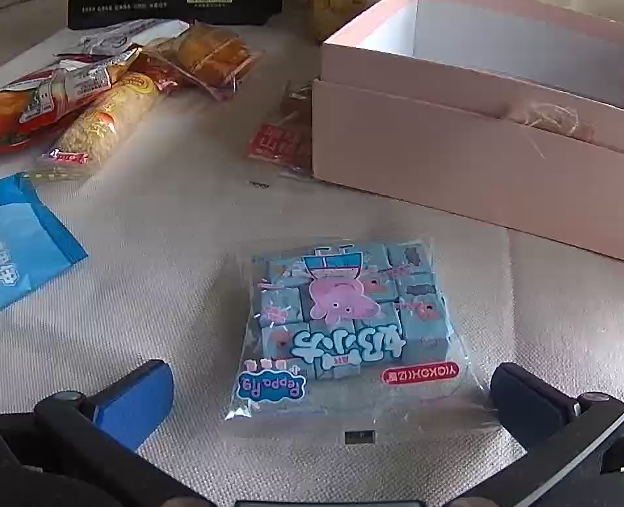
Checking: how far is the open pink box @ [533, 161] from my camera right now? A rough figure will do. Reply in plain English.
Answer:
182 millimetres or so.
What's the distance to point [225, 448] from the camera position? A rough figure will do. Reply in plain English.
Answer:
Around 135 millimetres.
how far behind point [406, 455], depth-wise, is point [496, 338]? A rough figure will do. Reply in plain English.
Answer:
It's 31 millimetres deeper.
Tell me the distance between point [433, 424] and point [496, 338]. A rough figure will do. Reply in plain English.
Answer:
My estimate is 43 millimetres.
